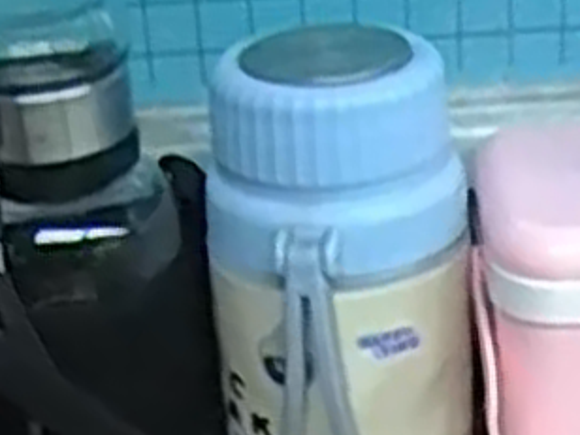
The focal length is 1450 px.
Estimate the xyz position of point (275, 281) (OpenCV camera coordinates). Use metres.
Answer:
(-0.005, 0.022, 0.499)

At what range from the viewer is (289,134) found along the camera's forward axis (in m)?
0.487

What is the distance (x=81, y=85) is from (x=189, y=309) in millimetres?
92

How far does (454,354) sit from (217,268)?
9.1 cm

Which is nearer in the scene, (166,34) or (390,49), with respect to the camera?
(390,49)

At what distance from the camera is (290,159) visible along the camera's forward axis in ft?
1.604

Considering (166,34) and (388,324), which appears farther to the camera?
(166,34)

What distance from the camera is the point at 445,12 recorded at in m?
0.583

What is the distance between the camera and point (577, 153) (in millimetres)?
521

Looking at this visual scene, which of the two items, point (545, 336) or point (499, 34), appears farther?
point (499, 34)

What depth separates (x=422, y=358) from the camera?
20.19 inches

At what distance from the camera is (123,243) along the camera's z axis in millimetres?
498

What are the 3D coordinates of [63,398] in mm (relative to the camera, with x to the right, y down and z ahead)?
(-78, 62, 498)

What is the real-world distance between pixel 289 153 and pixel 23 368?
0.115 m

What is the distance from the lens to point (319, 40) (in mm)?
518

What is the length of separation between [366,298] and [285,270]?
0.033 meters

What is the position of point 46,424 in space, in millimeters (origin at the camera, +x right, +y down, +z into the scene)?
(-85, 72, 506)

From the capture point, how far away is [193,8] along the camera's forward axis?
0.579m

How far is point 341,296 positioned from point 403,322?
29mm

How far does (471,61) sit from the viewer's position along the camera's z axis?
1.937 feet

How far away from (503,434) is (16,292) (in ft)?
0.573
